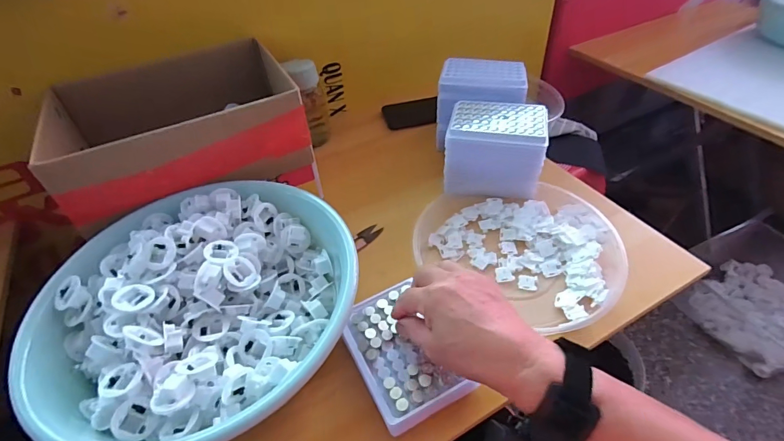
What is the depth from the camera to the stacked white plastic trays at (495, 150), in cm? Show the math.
Edges: (444, 145), (548, 145)
Real size parallel to the image plane ≈ 15.7 cm
Apparent size = 548 − 444 = 104 px
Focal length ≈ 410 px
Distance = focal length × real size / apparent size = 410 × 15.7 / 104 = 61.9 cm
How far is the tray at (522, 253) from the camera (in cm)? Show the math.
Edges: (434, 200), (617, 301)
Real size parallel to the image plane ≈ 27.7 cm
Apparent size = √((617 − 434)² + (301 − 200)²) = 209 px
Distance = focal length × real size / apparent size = 410 × 27.7 / 209 = 54.3 cm
